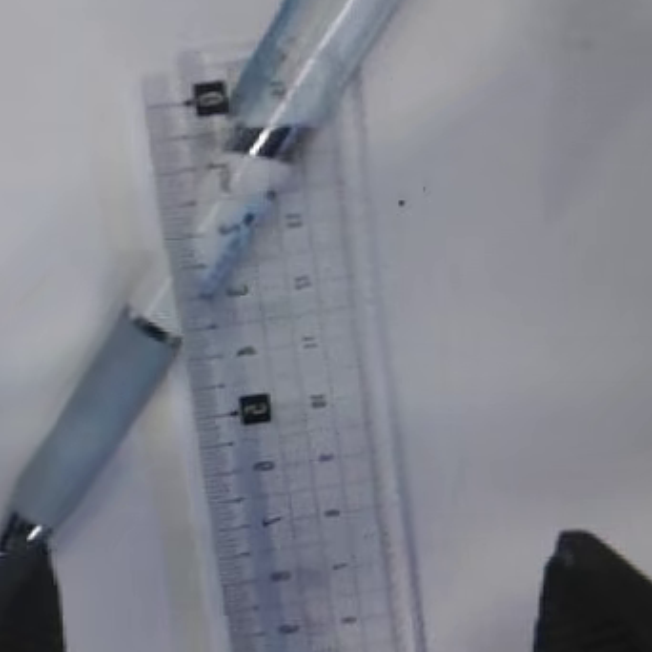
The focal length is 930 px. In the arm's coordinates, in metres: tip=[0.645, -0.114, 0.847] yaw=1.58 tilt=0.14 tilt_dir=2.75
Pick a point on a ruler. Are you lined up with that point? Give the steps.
Ruler: pixel (286, 349)
Going straight down, the gripper lands at: (278, 443)
Error right in the image ≈ 0.001 m
Error up in the image ≈ 0.016 m
Image right, in the arm's axes = (cos(yaw), sin(yaw)) = (cos(1.58), sin(1.58)) = (-0.009, 1.000)
Image up, in the arm's axes = (-sin(yaw), cos(yaw)) = (-1.000, -0.009)
Move = error right × image right + error up × image up = 0.001 × (-0.009, 1.000) + 0.016 × (-1.000, -0.009) = (-0.016, 0.001) m
Goal = tip + move = (0.645, -0.114) + (-0.016, 0.001) = (0.629, -0.113) m
Length of the move = √((-0.016)² + 0.001²) = 0.016 m
Lined up (within 0.02 m)? 0.016 < 0.02, so yes
